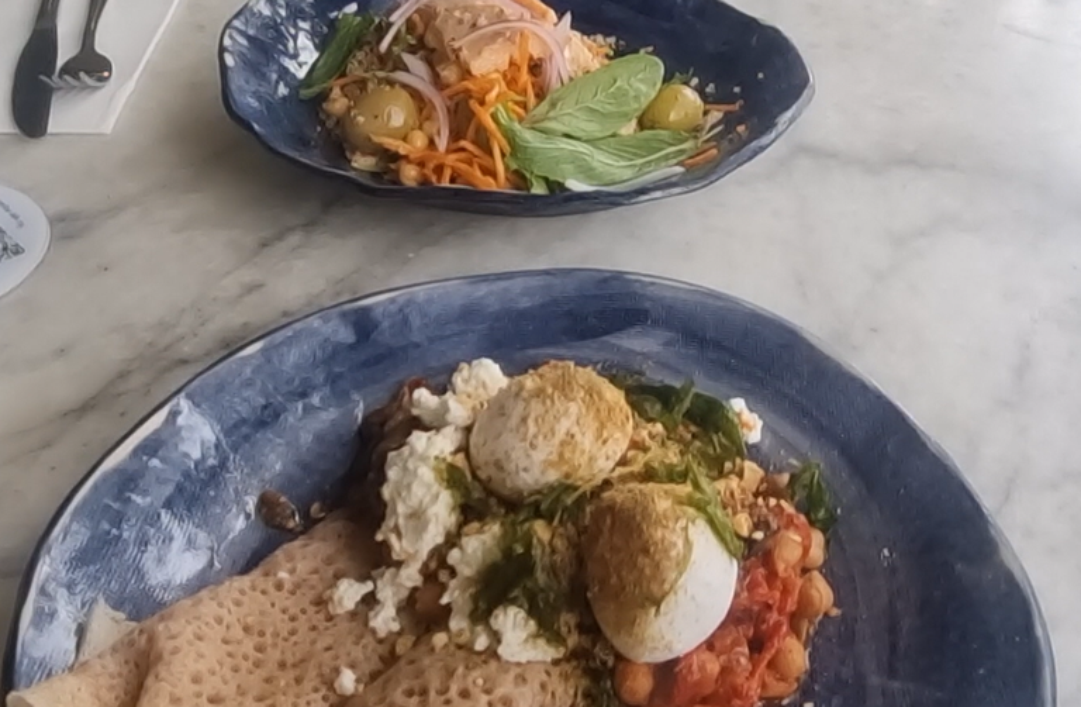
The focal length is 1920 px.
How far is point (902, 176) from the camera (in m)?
0.773
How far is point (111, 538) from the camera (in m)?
0.592
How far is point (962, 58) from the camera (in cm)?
84.2
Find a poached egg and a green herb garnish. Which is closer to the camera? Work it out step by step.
Poached egg: at (655, 572), depth ≈ 55.4 cm
Green herb garnish: at (593, 152), depth ≈ 72.3 cm
Compare the depths: 55.4 < 72.3
Closer to the camera: poached egg
